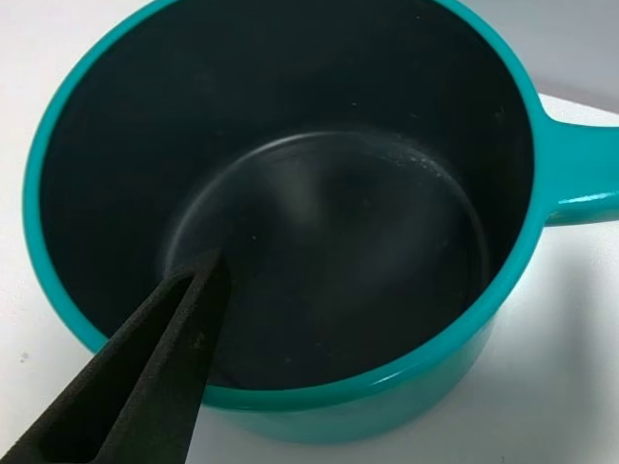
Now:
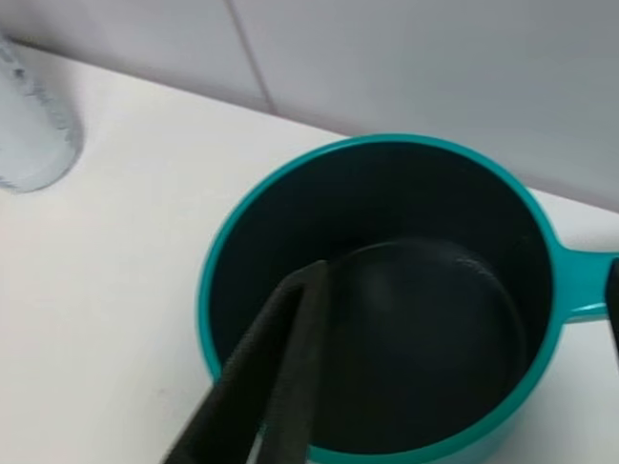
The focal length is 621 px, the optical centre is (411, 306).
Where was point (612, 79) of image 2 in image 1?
out of view
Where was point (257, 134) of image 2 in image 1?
hidden
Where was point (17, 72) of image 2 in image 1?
out of view
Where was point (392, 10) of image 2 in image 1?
out of view
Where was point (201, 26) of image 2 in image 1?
out of view
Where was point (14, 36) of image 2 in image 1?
out of view
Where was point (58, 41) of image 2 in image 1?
out of view
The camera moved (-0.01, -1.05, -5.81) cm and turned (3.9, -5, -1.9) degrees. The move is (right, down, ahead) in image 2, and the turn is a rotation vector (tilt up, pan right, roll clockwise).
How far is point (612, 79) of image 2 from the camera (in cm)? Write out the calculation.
In image 1: out of view, so can't triangulate
Estimated depth ≈ 21.8 cm
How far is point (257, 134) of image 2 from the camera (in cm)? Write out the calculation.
In image 1: hidden, so can't triangulate
Estimated depth ≈ 31.0 cm
